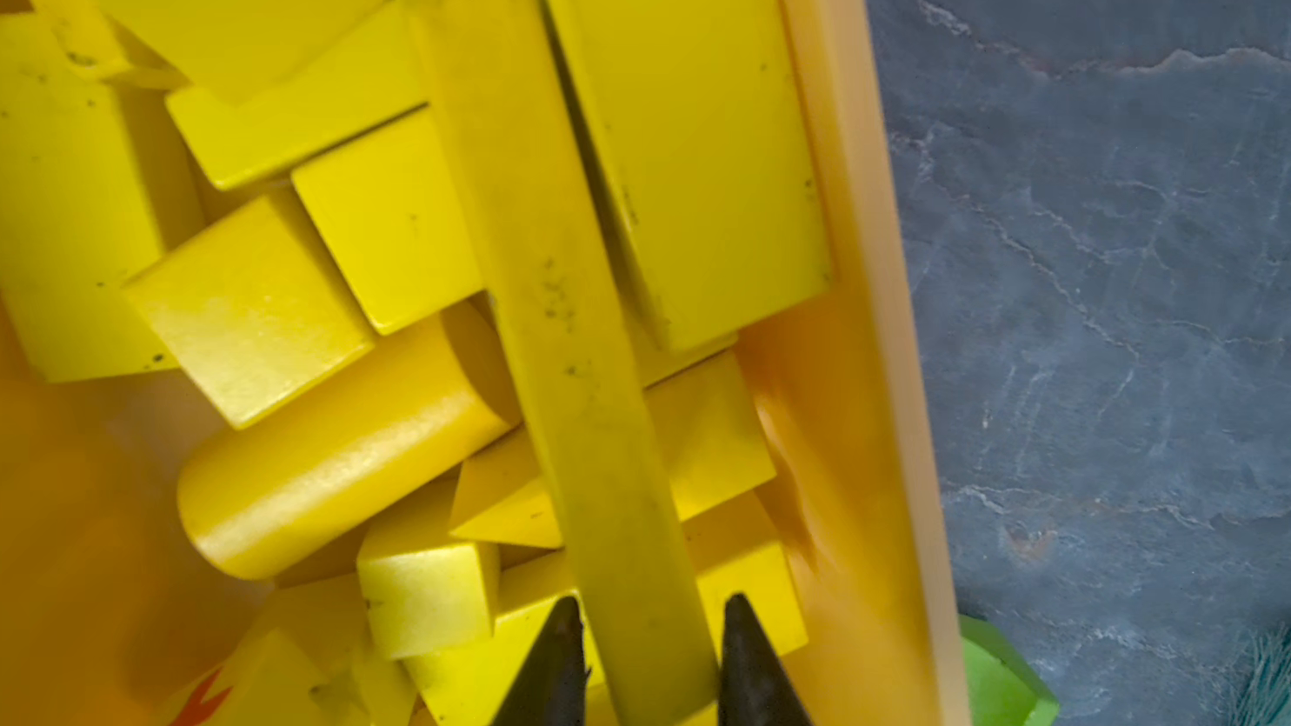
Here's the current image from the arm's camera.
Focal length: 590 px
Query: If a printed copy of the photo were rotated by 180 degrees twice, where would the orange plastic tub at x=18, y=604 be, right or left?
1. left 2. right
Result: 1. left
Query: If a scanner bar swept this photo starting at its right side, which would it pass over later, the yellow painted wooden cube at x=250, y=307 or the long yellow block at x=702, y=53?
1. the yellow painted wooden cube 2. the long yellow block
Result: 1. the yellow painted wooden cube
Query: Turn the image upside down: which of the long yellow block at x=702, y=53 or the yellow painted wooden cube at x=250, y=307 would now appear lower?
1. the yellow painted wooden cube 2. the long yellow block
Result: 2. the long yellow block
Query: Suppose the robot picks up the long yellow block at x=702, y=53, then the yellow painted wooden cube at x=250, y=307. Which way does its hand move between the picks, left or right?
1. left 2. right
Result: 1. left
